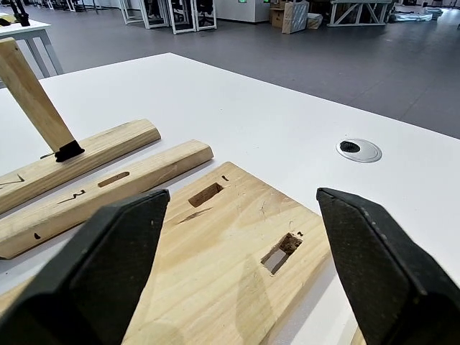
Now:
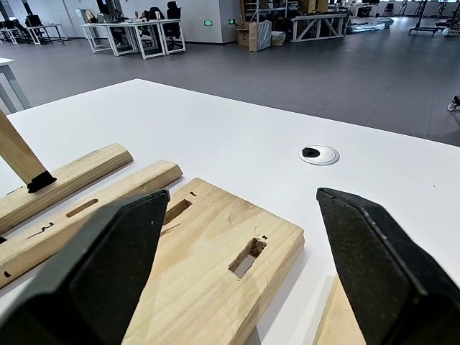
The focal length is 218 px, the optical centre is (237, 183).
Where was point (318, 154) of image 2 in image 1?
[358, 149]
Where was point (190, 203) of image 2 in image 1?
[221, 188]
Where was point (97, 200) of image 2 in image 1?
[128, 173]
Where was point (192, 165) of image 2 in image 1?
[225, 148]
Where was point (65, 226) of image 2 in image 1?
[96, 196]
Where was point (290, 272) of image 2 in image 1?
[323, 273]
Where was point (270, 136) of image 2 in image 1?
[306, 125]
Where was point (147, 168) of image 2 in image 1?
[178, 146]
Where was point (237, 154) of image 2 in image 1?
[269, 140]
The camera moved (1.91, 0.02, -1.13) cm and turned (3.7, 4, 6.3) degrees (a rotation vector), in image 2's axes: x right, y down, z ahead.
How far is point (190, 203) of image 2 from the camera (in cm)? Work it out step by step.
In image 1: (221, 188)
Lens distortion: small
Corrected for the turn = (221, 188) rotated by (-3.7, -4, -6.3) degrees = (207, 205)
Shift in x = 207 - 190 = 17 px
Pixels from centre = 207 - 237 = -30 px
Depth = (focal length * move right - pixels from centre * move ahead) / shift = (218 * 1.91 - (-30) * (-1.13)) / 17 = (416.38 - 33.9) / 17 = 382.48 / 17 = 22.5 cm
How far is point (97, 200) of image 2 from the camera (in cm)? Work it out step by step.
In image 1: (128, 173)
Lens distortion: small
Corrected for the turn = (128, 173) rotated by (-3.7, -4, -6.3) degrees = (108, 200)
Shift in x = 108 - 97 = 11 px
Pixels from centre = 108 - 237 = -129 px
Depth = (focal length * move right - pixels from centre * move ahead) / shift = (218 * 1.91 - (-129) * (-1.13)) / 11 = (416.38 - 145.77) / 11 = 270.61 / 11 = 24.6 cm
